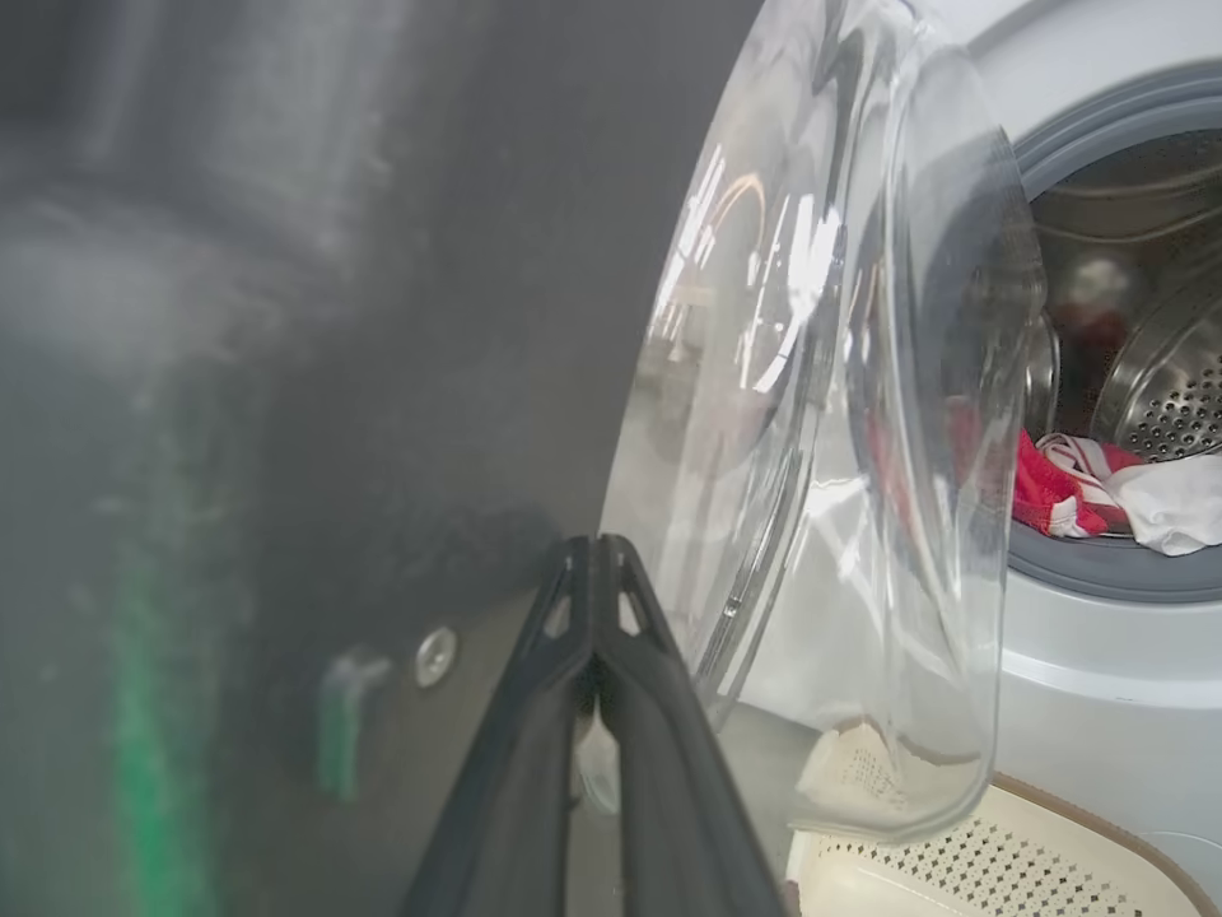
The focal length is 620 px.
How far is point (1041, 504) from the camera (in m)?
0.50
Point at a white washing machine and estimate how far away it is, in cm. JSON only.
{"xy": [1217, 683], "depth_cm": 43.7}
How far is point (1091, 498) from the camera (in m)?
0.50
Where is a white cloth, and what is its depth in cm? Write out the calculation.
Position in the image: (1183, 498)
Edges: (1176, 460), (1201, 547)
Apparent size = sqrt((1201 - 1176)**2 + (547 - 460)**2) = 91 px
Physical size ~ 7.1 cm
Distance = focal length * physical size / apparent size = 620 * 7.1 / 91 = 48.4 cm
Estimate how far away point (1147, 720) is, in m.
0.46
